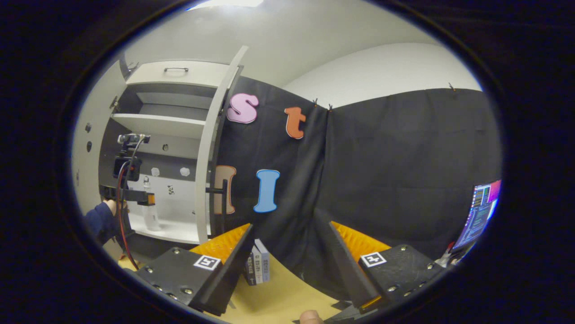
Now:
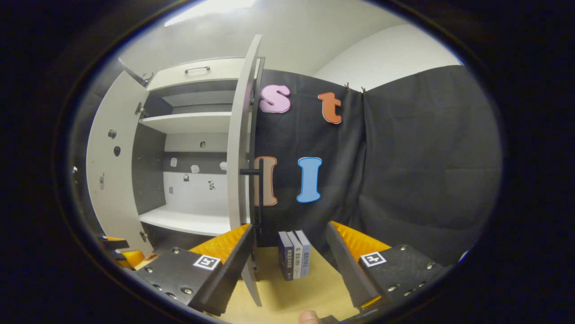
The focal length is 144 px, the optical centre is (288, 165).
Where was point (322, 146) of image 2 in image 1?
[281, 159]
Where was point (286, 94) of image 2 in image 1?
[254, 105]
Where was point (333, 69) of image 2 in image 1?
[302, 84]
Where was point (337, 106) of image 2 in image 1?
[301, 122]
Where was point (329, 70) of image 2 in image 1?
[298, 84]
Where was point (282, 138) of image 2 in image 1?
[243, 149]
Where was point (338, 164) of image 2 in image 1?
[294, 177]
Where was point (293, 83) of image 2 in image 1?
[263, 93]
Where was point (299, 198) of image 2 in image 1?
[256, 208]
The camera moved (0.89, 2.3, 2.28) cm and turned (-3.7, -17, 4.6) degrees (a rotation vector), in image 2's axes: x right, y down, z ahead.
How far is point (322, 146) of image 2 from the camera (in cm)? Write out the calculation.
Same point in image 1: (281, 159)
Lens distortion: small
Corrected for the turn = (281, 159) rotated by (3.7, 17, -4.6) degrees = (324, 148)
Parallax in x = 324 - 322 = 2 px, too small to triangulate
Depth by eye ≈ 81.0 cm
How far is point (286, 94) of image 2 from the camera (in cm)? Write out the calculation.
Same point in image 1: (254, 105)
Lens distortion: too large to triangulate
Depth by eye ≈ 75.6 cm
